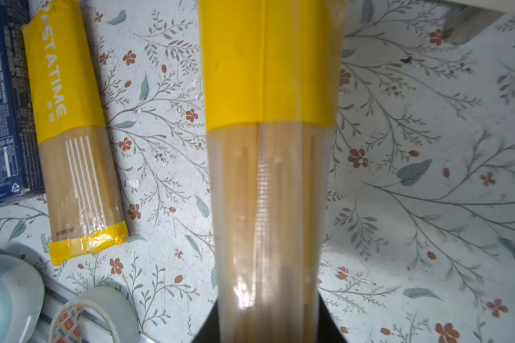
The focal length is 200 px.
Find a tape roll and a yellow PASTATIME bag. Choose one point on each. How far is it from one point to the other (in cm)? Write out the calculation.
Tape roll: at (104, 300), depth ≈ 21.6 cm
Yellow PASTATIME bag: at (78, 167), depth ≈ 21.1 cm
Gap across the image ≈ 13.6 cm
Depth gap = 21.6 - 21.1 = 0.5 cm
Distance = √(gap across the image² + depth gap²) = √(13.6² + 0.5²) = 13.6 cm
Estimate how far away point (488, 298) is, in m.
0.17
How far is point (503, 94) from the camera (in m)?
0.18
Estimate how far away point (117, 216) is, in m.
0.21
